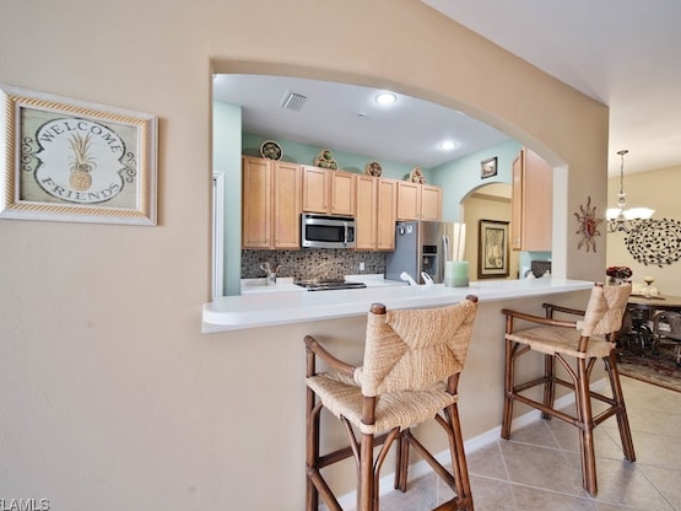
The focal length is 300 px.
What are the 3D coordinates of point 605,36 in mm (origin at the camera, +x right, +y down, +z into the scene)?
(1592, -1313, 1736)

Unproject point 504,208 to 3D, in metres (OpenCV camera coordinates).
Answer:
(3.43, -0.98, 6.12)

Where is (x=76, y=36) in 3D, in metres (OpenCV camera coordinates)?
(-0.80, -0.66, 0.97)

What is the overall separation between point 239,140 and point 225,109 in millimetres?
296

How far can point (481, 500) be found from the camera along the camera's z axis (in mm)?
1491

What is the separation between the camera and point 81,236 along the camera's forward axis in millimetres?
983

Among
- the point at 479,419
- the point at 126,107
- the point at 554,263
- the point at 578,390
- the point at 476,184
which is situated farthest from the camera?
the point at 476,184

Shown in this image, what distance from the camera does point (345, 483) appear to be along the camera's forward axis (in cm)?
147

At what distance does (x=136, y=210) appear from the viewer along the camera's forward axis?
1.03 m

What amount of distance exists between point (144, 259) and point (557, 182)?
2.82 meters

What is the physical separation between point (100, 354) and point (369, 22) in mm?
1728

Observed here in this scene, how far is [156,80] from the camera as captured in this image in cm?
106

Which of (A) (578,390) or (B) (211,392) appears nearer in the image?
(B) (211,392)

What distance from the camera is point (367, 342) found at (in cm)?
95

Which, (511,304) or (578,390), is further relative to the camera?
(511,304)

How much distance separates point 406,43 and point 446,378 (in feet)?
5.28

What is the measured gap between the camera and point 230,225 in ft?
10.2

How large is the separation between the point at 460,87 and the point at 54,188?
1.87 m

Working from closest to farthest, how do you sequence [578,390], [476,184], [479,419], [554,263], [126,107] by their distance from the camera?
[126,107]
[578,390]
[479,419]
[554,263]
[476,184]

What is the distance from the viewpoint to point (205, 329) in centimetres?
111

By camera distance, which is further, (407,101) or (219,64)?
(407,101)

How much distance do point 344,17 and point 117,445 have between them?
6.17ft

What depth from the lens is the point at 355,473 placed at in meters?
1.50
